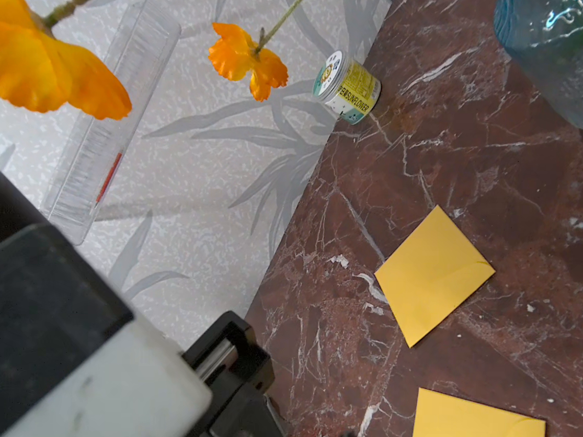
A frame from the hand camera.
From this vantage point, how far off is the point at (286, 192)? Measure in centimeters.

76.4 cm

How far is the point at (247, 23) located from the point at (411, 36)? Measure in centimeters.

29.5 cm

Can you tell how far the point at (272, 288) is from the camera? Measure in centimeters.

67.4 cm

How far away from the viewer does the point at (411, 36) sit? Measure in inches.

23.7 in

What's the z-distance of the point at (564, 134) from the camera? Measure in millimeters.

319 mm

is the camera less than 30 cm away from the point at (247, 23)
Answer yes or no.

no

